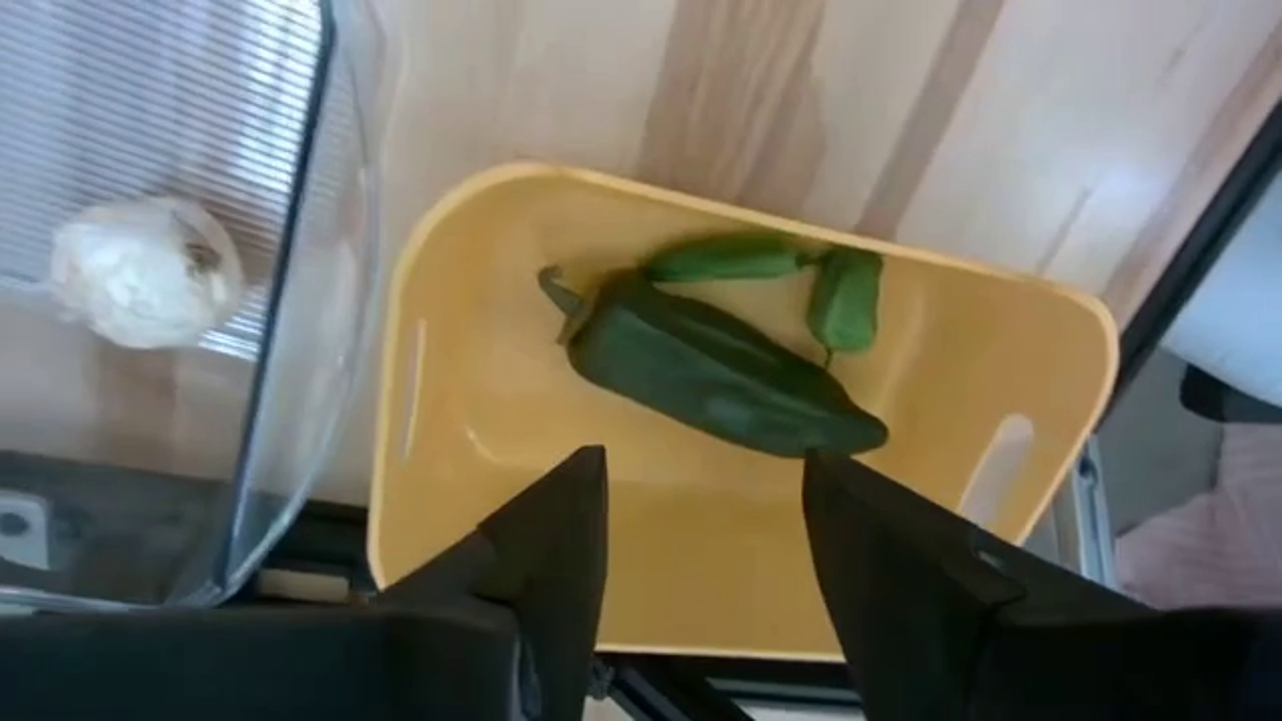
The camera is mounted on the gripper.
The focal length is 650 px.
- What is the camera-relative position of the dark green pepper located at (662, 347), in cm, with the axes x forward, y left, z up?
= (21.3, -0.5, 0.7)
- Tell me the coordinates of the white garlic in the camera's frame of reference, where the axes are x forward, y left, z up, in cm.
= (17.1, 13.4, 2.6)
